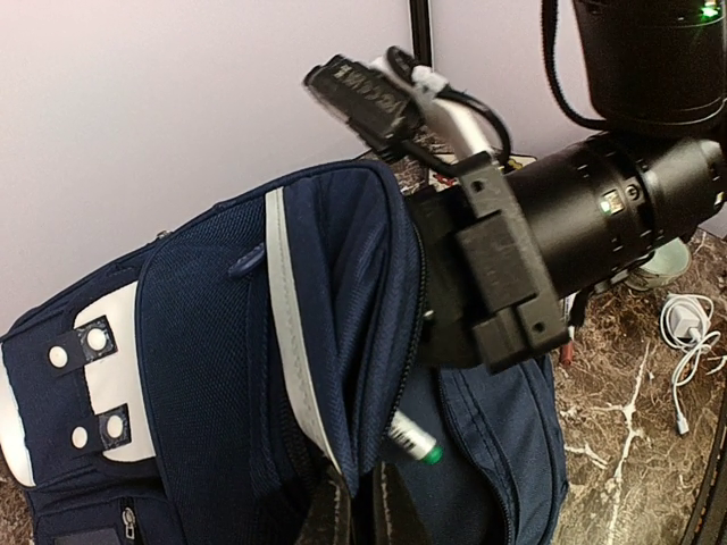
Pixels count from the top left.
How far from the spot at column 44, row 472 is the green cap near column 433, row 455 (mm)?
257 mm
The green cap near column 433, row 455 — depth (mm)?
165 mm
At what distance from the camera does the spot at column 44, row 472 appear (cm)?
18.6 cm
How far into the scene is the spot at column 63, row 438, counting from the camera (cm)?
19.5 cm
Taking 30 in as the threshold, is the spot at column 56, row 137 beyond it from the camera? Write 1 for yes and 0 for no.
0
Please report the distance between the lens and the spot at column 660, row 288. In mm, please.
410 mm
